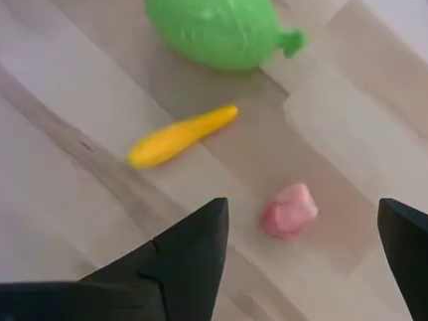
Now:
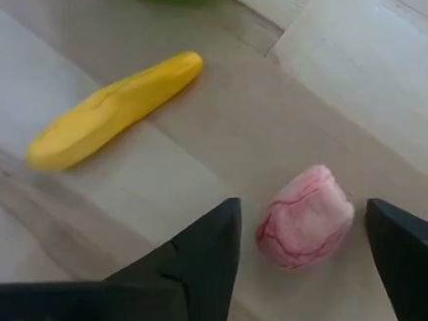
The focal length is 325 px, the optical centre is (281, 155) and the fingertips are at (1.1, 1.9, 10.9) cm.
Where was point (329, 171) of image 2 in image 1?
[306, 187]
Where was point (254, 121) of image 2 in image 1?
[265, 150]
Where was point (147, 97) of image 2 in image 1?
[203, 130]
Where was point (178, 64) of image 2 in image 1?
[224, 113]
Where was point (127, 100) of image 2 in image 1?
[191, 131]
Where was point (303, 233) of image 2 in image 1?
[287, 220]
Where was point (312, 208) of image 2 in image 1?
[293, 208]
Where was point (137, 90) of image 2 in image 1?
[198, 127]
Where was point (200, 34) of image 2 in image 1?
[238, 92]
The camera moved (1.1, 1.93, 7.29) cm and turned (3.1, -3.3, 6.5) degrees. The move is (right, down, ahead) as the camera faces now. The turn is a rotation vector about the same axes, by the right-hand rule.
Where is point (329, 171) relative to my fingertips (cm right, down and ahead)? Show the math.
Match in image 1: (306, 187)
Lens distortion: small
Without the rotation = (306, 187) rotated by (-3.1, 3.3, -6.5) degrees = (330, 201)
Shift in y = 201 - 171 = 30 px
Pixels from centre = 201 - 155 = 46 px
Depth = (focal length * move down - pixels from centre * move ahead) / shift = (325 * 1.93 - 46 * 7.29) / 30 = (627.25 - 335.34) / 30 = 291.91 / 30 = 9.7 cm
Right of the camera = (x - centre x) * depth / focal length = (329 - 281) * 9.7 / 325 = 1.4 cm
Down from the camera = (y - centre y) * depth / focal length = (171 - 155) * 9.7 / 325 = 0.5 cm
Offset = (right, down, depth) - fingertips = (1.4, 0.5, 9.7) - (1.1, 1.9, 10.9) = (0.3, -1.4, -1.2) cm
Would closing now pinch that exact spot? maybe
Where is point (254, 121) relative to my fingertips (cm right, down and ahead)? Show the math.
Match in image 1: (265, 150)
Lens distortion: small
Without the rotation = (265, 150) rotated by (-3.1, 3.3, -6.5) degrees = (284, 168)
Shift in y = 168 - 121 = 47 px
Pixels from centre = 168 - 155 = 13 px
Depth = (focal length * move down - pixels from centre * move ahead) / shift = (325 * 1.93 - 13 * 7.29) / 47 = (627.25 - 94.77) / 47 = 532.48 / 47 = 11.3 cm
Right of the camera = (x - centre x) * depth / focal length = (254 - 281) * 11.3 / 325 = -0.9 cm
Down from the camera = (y - centre y) * depth / focal length = (121 - 155) * 11.3 / 325 = -1.2 cm
Offset = (right, down, depth) - fingertips = (-0.9, -1.2, 11.3) - (1.1, 1.9, 10.9) = (-2.0, -3.1, 0.4) cm
Would closing now pinch that exact spot? no
